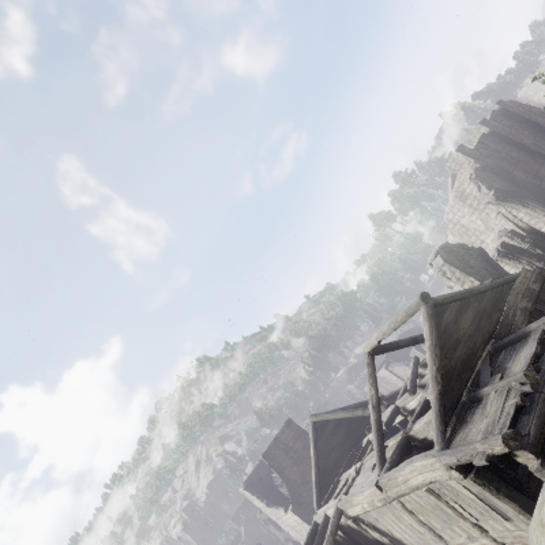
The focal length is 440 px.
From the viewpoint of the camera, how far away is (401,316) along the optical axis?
16508 mm

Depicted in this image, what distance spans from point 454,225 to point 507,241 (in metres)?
10.2

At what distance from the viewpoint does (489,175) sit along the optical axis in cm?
3186

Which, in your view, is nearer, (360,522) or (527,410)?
(527,410)

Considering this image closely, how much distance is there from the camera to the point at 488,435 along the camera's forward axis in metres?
11.5

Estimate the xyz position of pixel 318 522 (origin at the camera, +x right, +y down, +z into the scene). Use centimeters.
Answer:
(246, 1376, 2284)

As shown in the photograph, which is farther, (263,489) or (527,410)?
(263,489)

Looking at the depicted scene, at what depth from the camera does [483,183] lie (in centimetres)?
3066

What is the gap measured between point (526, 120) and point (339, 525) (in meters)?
34.3

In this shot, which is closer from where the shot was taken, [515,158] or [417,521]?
[417,521]

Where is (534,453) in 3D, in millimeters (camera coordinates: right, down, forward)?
(6133, 4320, 10466)

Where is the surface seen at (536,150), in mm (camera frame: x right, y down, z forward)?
(19131, -8619, 35003)

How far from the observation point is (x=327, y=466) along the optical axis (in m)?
25.2

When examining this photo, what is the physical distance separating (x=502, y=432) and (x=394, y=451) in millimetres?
6500

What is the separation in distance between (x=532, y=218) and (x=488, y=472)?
2586 centimetres

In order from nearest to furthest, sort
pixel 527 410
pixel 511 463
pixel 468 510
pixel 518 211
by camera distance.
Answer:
1. pixel 527 410
2. pixel 468 510
3. pixel 511 463
4. pixel 518 211

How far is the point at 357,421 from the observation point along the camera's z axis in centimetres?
2728

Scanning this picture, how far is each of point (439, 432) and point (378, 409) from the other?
505 centimetres

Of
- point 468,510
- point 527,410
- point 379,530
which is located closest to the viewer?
point 527,410

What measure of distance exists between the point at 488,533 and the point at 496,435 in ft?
15.5

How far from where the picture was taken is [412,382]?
22.0 meters

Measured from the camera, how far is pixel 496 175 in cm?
3212

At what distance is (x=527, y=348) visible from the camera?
1321 centimetres
